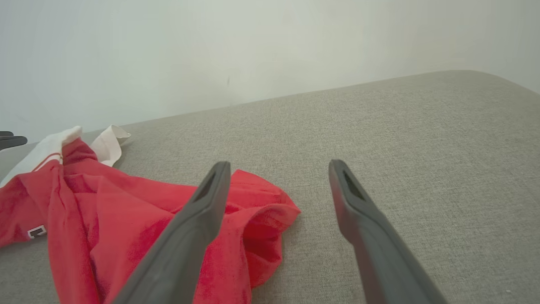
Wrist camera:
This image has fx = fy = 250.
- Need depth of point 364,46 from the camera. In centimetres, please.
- 51.1 centimetres.
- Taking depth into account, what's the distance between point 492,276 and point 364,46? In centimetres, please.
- 48.8 centimetres.
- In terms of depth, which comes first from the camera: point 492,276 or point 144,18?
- Point 492,276.
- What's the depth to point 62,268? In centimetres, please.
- 16.8 centimetres.
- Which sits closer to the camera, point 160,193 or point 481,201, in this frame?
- Point 481,201.
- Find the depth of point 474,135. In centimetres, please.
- 22.8 centimetres.
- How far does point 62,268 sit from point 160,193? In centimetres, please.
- 8.2 centimetres.
